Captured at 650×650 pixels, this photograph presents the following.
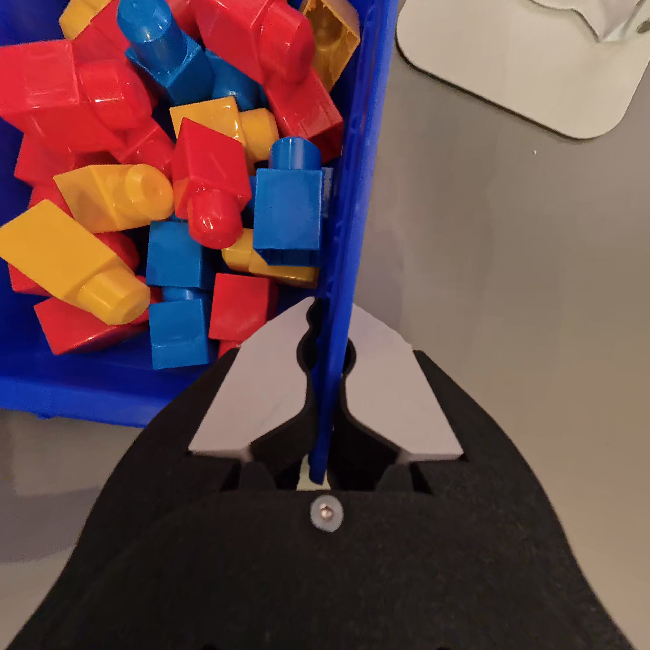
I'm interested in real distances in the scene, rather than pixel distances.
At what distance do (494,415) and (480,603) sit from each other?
17.3 centimetres

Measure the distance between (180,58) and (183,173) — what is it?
2.17 inches

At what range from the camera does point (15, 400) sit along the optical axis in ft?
0.453

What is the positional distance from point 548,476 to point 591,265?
146 millimetres

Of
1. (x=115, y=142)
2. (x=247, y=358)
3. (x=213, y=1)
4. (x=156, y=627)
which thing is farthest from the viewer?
(x=115, y=142)

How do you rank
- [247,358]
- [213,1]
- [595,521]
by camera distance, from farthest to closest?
1. [595,521]
2. [213,1]
3. [247,358]

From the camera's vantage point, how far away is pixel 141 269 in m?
0.176

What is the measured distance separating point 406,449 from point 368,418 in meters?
0.011

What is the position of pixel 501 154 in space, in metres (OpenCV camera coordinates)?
(0.123, -0.119, 0.191)

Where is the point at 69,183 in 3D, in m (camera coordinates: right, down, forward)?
(-0.125, -0.069, 0.133)

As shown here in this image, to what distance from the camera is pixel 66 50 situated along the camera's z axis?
0.122 m

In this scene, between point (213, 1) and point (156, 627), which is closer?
point (156, 627)

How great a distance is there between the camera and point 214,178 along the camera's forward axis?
13.0 cm

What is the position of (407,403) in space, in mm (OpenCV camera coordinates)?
(23, 21, 75)

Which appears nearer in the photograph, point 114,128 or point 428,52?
point 114,128

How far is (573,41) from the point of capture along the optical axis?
189mm

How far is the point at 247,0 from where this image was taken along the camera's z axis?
11.6cm

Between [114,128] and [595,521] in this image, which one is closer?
[114,128]

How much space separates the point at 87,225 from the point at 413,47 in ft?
0.781

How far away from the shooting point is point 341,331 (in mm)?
92

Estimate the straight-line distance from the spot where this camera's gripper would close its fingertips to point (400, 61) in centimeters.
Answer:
19.1

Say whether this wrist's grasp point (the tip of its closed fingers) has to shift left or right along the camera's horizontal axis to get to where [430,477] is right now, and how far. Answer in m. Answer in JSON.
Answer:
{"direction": "right", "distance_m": 0.022}

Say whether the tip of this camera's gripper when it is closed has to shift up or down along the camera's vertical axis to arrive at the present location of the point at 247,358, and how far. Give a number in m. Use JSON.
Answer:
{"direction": "down", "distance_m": 0.022}

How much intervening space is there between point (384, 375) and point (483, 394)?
13.9 centimetres

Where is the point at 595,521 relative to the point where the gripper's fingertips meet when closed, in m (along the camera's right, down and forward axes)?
(0.179, 0.141, 0.038)

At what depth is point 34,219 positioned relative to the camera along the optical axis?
0.123m

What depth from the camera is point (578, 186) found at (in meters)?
0.189
